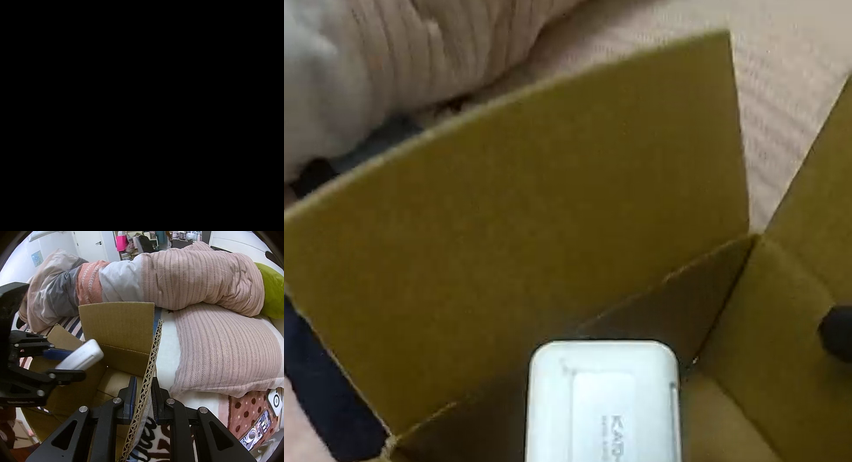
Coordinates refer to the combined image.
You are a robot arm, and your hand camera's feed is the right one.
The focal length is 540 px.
Query: For this image, determine the depth of the open cardboard box at (x=518, y=212). Measure in metres.
Result: ~0.127 m
Query: For this image, determine the depth of pixel (x=319, y=365). Measure in metres.
Result: ~0.258 m
Query: For this image, determine the depth of pixel (x=809, y=95). Measure in metres.
Result: ~0.258 m
Query: For this image, determine the depth of pixel (x=740, y=316). Measure in metres.
Result: ~0.195 m
Query: For this image, determine the depth of pixel (x=290, y=225). Measure in metres.
Result: ~0.100 m
Query: For this image, determine the depth of pixel (x=670, y=143). Measure in metres.
Result: ~0.141 m
